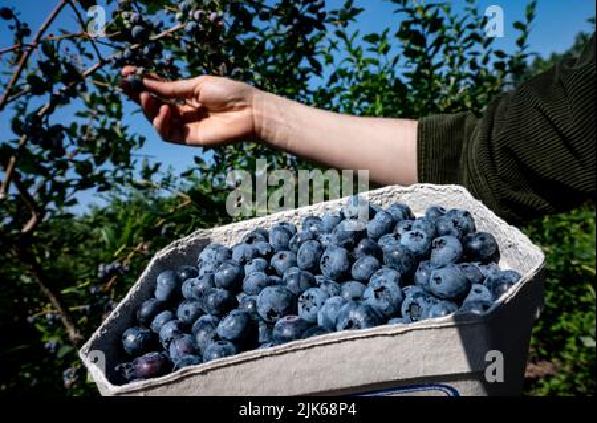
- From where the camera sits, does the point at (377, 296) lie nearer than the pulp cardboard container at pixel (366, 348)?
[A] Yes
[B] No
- [B]
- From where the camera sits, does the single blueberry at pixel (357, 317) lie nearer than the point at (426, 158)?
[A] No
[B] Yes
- [B]
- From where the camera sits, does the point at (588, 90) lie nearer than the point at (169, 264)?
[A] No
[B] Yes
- [B]
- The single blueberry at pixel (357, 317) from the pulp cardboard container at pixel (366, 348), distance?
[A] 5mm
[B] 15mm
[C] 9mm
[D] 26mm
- [D]
